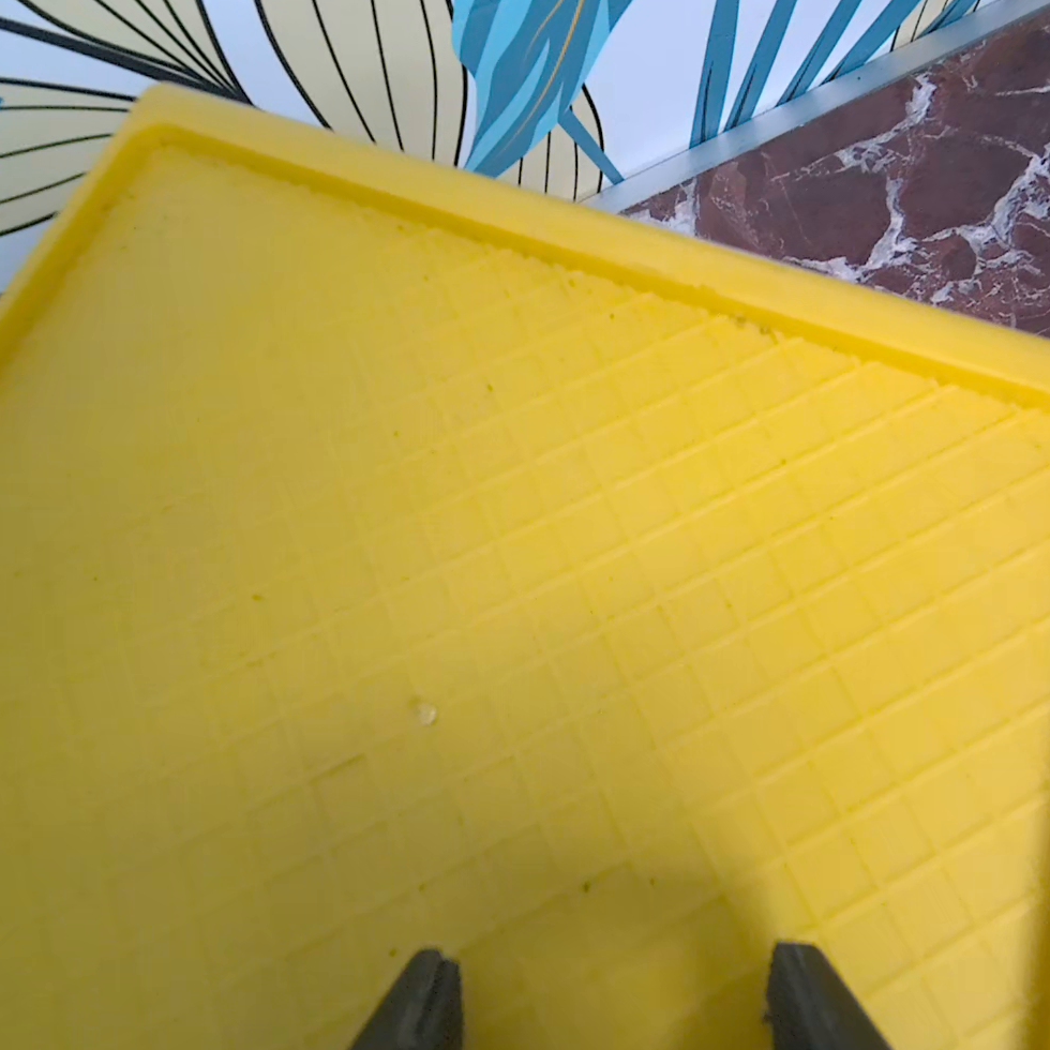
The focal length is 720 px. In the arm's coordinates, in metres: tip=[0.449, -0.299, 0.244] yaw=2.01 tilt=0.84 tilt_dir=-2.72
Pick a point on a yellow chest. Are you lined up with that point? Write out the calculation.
Yellow chest: at (476, 541)
Spot straight below the gripper: (614, 969)
Gap right in the image ≈ -0.023 m
Gap up in the image ≈ 0.059 m
Image right, in the arm's axes = (cos(yaw), sin(yaw)) = (cos(2.01), sin(2.01)) = (-0.425, 0.905)
Image up, in the arm's axes = (-sin(yaw), cos(yaw)) = (-0.905, -0.425)
Move = gap right * image right + gap up * image up = -0.023 * (-0.425, 0.905) + 0.059 * (-0.905, -0.425) = (-0.044, -0.046) m
Target = tip + move = (0.449, -0.299) + (-0.044, -0.046) = (0.405, -0.345) m
Distance to move = sqrt((-0.044)^2 + (-0.046)^2) = 0.064 m
Lined up (within 0.02 m)? 0.064 >= 0.02, so no
